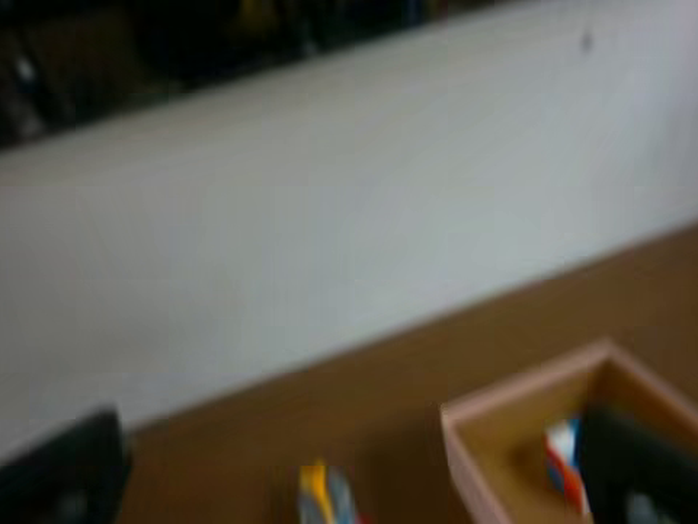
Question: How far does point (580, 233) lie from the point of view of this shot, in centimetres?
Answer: The camera sees point (580, 233) at a depth of 73.7 cm.

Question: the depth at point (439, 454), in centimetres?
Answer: From where the picture was taken, point (439, 454) is about 51.4 cm away.

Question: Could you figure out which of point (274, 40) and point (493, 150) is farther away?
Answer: Of point (274, 40) and point (493, 150), the more remote from the camera is point (493, 150).

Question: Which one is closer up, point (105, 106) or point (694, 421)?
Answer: Comparing how far point (105, 106) and point (694, 421) are from the camera, the nearer is point (694, 421).

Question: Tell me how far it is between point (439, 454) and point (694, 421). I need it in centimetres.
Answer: Going straight from point (439, 454) to point (694, 421) covers 24.2 cm.

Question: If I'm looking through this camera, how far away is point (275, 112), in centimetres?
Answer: In camera coordinates, point (275, 112) has a depth of 53.5 cm.

